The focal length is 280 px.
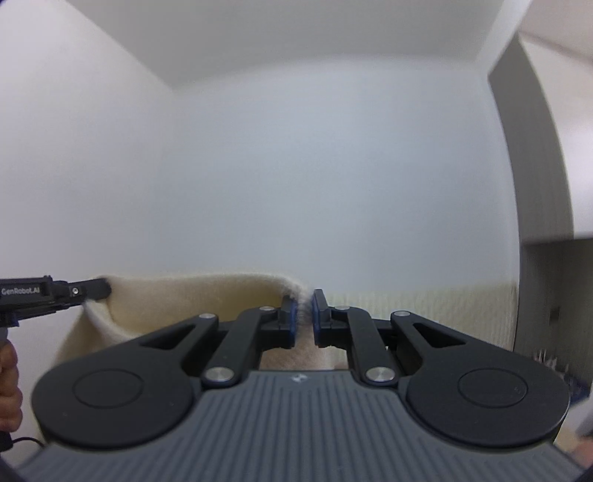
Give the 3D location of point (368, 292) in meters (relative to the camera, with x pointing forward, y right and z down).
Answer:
(1.345, 0.347, 0.326)

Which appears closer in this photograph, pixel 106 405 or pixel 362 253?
pixel 106 405

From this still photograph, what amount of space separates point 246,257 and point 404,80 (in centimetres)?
145.1

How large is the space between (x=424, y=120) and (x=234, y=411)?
1.677 meters

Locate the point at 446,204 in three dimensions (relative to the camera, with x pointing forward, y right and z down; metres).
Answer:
(1.340, 0.793, -0.131)

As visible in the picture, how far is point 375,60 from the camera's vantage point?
148.9cm

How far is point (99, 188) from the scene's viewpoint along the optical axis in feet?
4.154

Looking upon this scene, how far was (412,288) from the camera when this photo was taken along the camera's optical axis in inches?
51.80

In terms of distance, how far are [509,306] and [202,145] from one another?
2.119 meters

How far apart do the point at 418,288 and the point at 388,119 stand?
95.4cm

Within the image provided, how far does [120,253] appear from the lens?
1.447m

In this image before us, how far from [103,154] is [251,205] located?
38.37 inches

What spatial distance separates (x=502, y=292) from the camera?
3.746 feet

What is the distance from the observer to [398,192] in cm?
140.5

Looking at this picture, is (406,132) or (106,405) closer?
(106,405)

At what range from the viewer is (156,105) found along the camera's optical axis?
163.8cm

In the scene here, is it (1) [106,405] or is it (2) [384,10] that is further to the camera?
(2) [384,10]

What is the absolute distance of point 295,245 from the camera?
149.9 centimetres

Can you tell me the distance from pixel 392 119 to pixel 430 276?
899mm

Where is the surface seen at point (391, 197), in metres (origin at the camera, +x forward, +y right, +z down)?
(1.412, 0.486, -0.166)

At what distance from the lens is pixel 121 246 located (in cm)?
146.2
